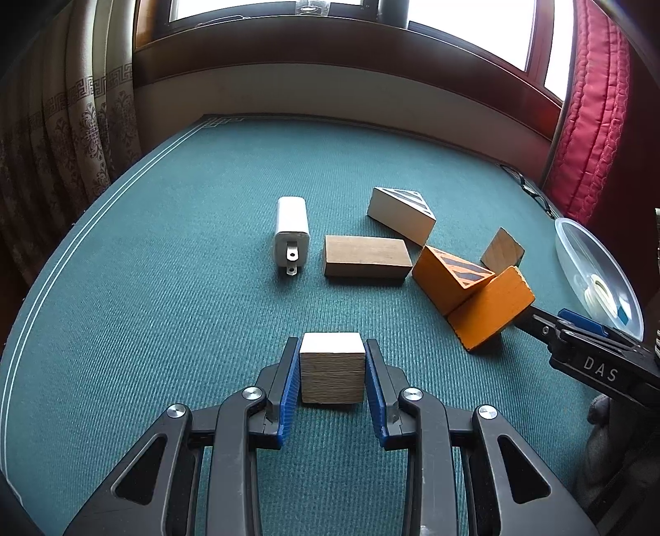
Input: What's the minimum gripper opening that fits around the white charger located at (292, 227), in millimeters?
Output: 21
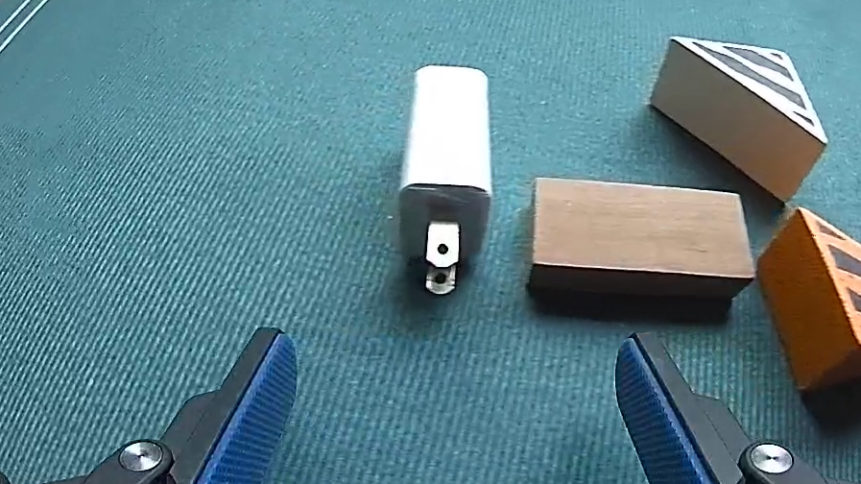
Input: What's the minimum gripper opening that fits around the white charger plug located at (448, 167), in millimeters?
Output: 21
